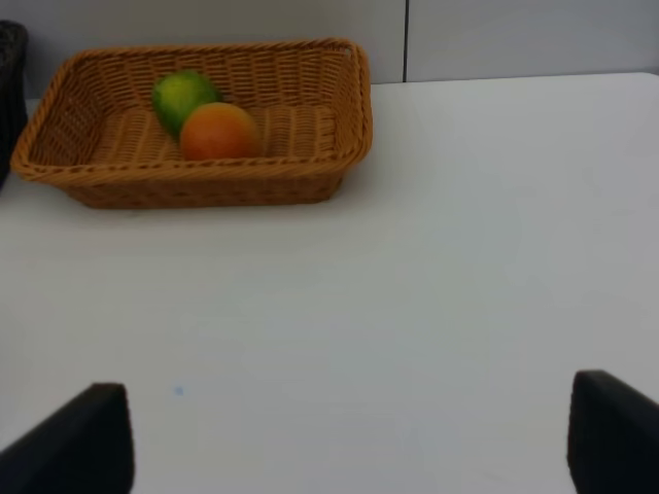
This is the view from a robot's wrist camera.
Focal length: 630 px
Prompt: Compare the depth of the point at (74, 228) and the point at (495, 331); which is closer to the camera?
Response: The point at (495, 331).

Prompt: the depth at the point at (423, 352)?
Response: 0.442 m.

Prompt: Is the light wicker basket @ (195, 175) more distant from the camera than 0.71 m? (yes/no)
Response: No.

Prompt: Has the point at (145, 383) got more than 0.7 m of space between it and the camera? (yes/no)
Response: No.

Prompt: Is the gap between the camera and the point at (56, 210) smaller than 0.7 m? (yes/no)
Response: Yes.

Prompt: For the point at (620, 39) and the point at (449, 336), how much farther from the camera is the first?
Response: 0.187 m.

